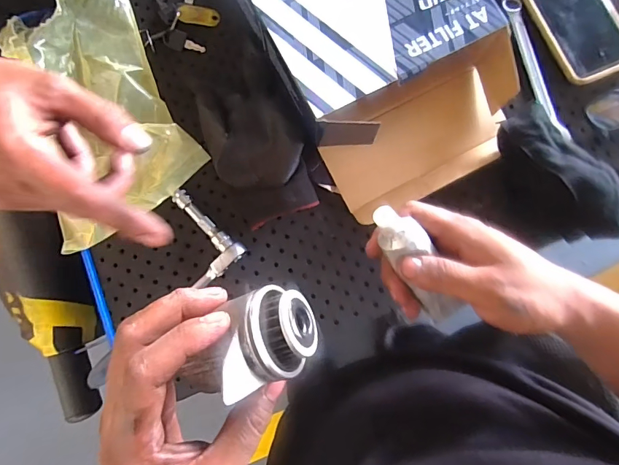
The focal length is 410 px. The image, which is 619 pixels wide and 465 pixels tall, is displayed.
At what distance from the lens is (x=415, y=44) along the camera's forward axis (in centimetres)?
35.4

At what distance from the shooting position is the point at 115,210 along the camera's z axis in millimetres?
223

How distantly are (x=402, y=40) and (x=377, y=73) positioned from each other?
40 millimetres

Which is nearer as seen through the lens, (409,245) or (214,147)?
(409,245)

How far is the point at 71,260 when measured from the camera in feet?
1.376

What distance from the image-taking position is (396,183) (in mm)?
417

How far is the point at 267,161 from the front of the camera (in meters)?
0.419

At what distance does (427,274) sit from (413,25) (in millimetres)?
223

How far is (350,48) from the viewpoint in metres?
0.354

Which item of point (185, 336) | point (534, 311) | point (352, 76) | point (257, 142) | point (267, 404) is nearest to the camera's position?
point (185, 336)

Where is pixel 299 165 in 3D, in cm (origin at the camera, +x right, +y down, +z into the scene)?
(-1.1, -7.0, 41.5)

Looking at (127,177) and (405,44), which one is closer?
(127,177)

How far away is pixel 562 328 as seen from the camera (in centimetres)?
27.8

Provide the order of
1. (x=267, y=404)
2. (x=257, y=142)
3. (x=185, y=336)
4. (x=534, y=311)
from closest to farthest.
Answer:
(x=185, y=336) < (x=267, y=404) < (x=534, y=311) < (x=257, y=142)

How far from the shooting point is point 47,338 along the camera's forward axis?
1.464 ft

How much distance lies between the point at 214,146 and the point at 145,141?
0.162 metres

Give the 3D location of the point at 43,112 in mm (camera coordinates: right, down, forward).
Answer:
(-161, -73, 239)

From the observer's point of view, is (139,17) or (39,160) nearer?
(39,160)

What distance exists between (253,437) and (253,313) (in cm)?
7.1

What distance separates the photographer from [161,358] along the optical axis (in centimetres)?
19.9

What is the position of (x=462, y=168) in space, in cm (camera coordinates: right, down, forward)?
(15.0, -6.5, 40.7)

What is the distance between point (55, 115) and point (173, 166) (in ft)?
0.516

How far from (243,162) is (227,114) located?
0.053 m
